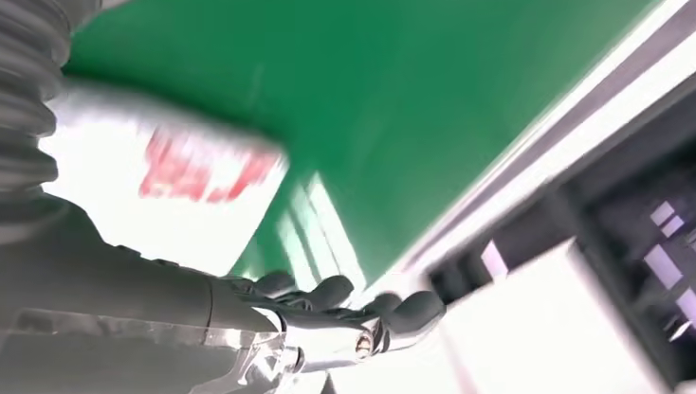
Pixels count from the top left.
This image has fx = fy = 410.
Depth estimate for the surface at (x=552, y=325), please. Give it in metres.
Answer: It's about 2.87 m away.
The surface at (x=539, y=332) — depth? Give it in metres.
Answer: I'd estimate 2.92 m.
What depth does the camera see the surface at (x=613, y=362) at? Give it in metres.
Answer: About 2.63 m.
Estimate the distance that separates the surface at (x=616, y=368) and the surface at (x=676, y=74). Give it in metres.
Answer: Close to 1.80 m.
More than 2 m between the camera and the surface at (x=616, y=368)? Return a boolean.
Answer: true
